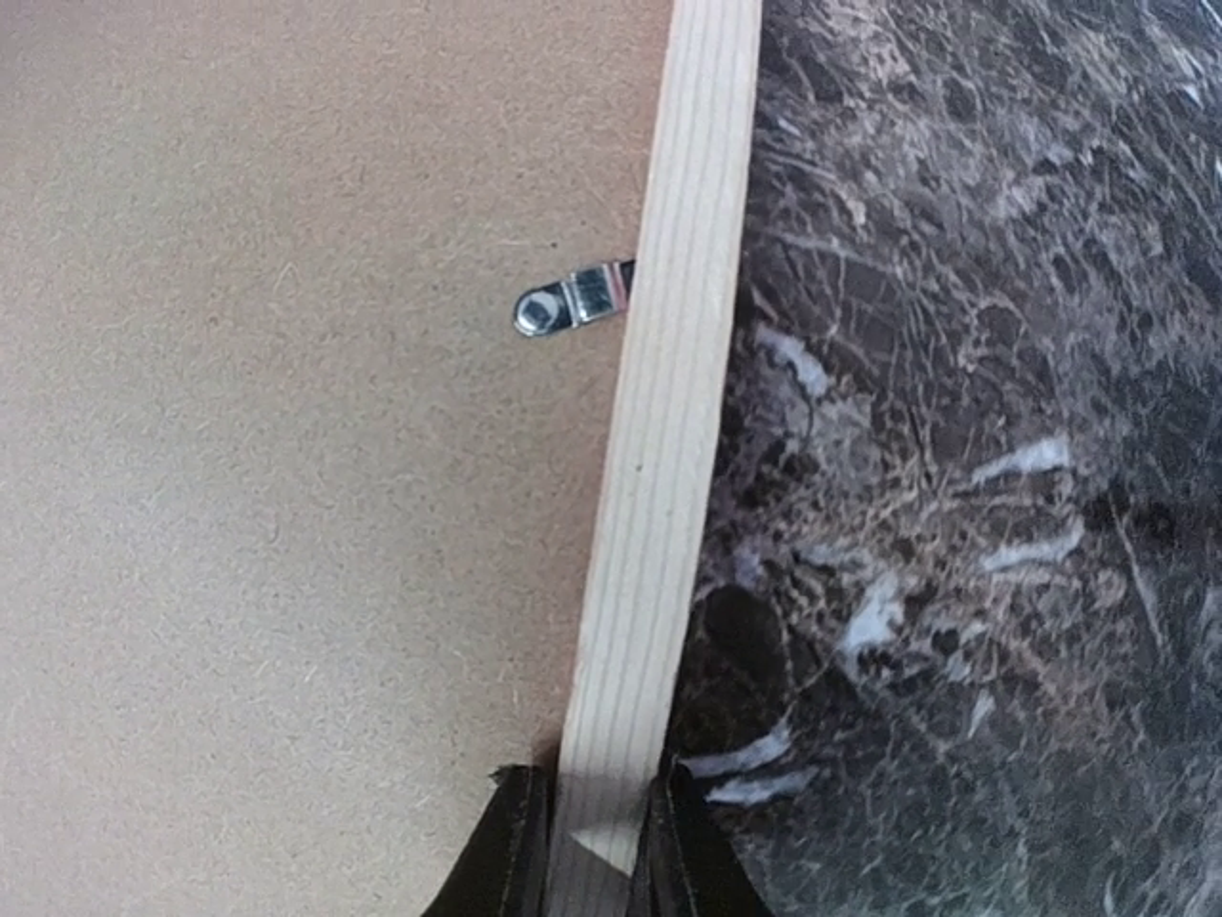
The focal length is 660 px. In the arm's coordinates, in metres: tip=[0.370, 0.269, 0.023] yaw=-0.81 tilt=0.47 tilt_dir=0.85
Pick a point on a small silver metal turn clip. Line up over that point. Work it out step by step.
Small silver metal turn clip: pixel (592, 295)
Spot straight below the gripper: (596, 787)
Error right in the picture ≈ 0.000 m
Error up in the picture ≈ 0.077 m
Picture right, in the arm's axes = (cos(yaw), sin(yaw)) = (cos(-0.81), sin(-0.81)) = (0.689, -0.724)
Picture up, in the arm's axes = (-sin(yaw), cos(yaw)) = (0.724, 0.689)
Move = error right × picture right + error up × picture up = 0.000 × (0.689, -0.724) + 0.077 × (0.724, 0.689) = (0.056, 0.053) m
New position = tip + move = (0.370, 0.269) + (0.056, 0.053) = (0.426, 0.322) m
Length of the move = √(0.056² + 0.053²) = 0.077 m
Lined up to begin with (within 0.02 m)? 0.077 ≥ 0.02, so no
